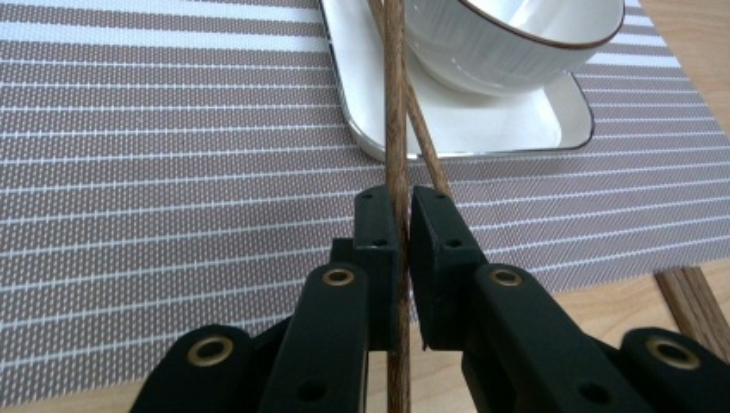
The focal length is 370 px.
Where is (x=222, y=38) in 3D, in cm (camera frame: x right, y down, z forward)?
(-7.3, -8.8, 19.4)

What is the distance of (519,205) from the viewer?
0.198 metres

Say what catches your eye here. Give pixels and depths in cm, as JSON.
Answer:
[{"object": "bowl", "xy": [507, 43], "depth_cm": 15.3}]

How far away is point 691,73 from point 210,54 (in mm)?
360

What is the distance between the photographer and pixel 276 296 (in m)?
0.149

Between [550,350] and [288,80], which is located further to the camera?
[288,80]

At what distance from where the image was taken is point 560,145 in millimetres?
219

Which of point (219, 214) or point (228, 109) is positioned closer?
point (219, 214)

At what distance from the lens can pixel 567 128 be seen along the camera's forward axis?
222mm

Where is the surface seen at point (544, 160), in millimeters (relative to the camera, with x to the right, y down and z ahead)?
(106, -26, 217)

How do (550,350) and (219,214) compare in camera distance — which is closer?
(550,350)

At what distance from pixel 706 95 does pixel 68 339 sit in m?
0.427

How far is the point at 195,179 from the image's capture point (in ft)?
0.525

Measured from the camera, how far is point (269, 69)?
0.194 m

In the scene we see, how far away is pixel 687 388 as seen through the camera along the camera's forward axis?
0.050m

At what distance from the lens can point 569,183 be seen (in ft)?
0.704

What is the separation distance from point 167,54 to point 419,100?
131 mm

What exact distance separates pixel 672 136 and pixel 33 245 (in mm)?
364
